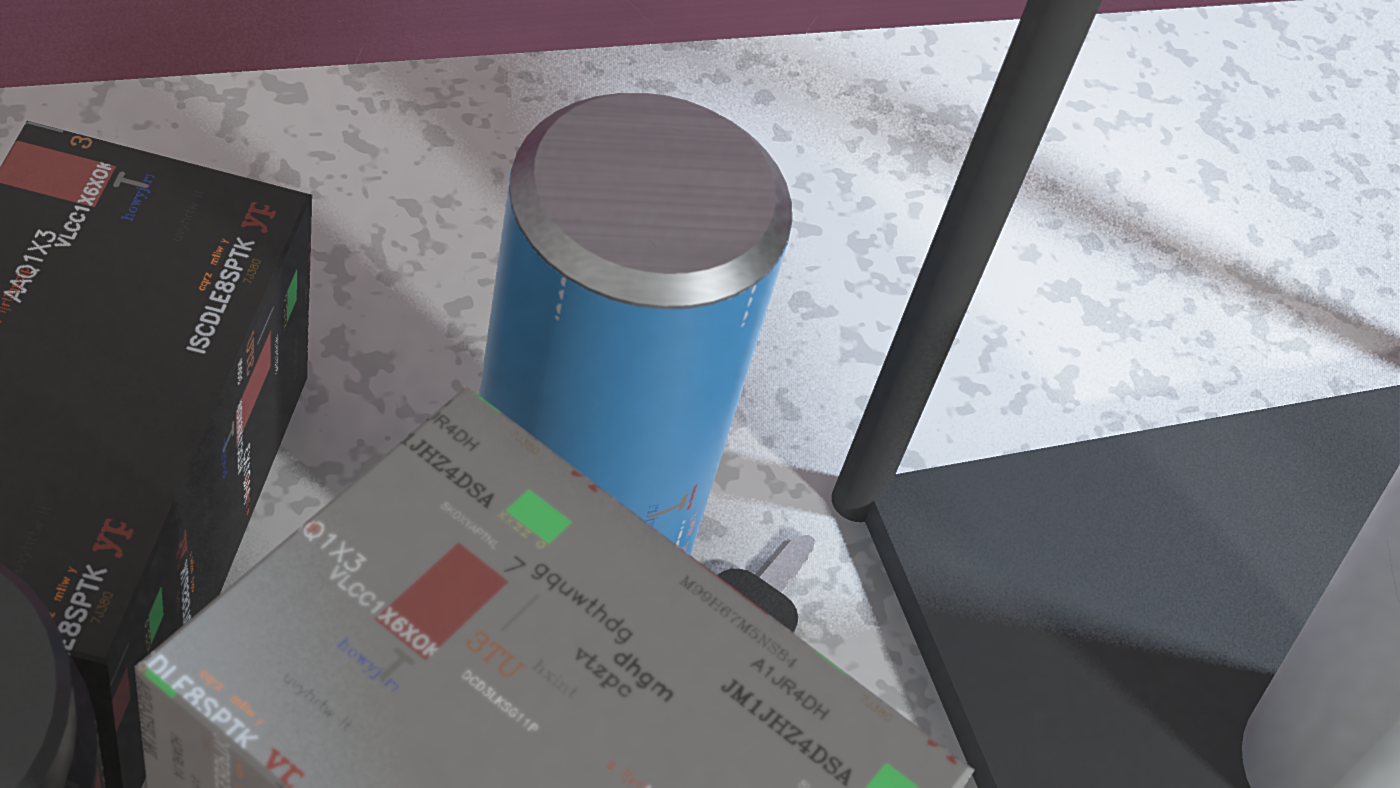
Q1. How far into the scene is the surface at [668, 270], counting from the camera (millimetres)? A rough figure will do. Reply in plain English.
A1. Maybe 356 mm.

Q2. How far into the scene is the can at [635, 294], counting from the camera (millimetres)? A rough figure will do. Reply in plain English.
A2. Maybe 356 mm.

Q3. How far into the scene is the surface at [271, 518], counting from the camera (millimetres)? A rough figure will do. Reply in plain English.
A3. Maybe 468 mm.

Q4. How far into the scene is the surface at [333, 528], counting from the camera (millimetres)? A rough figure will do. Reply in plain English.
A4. Maybe 277 mm.

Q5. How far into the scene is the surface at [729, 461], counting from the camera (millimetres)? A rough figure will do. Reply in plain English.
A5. Maybe 501 mm.

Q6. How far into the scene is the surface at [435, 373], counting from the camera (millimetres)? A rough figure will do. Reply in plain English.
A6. Maybe 501 mm.

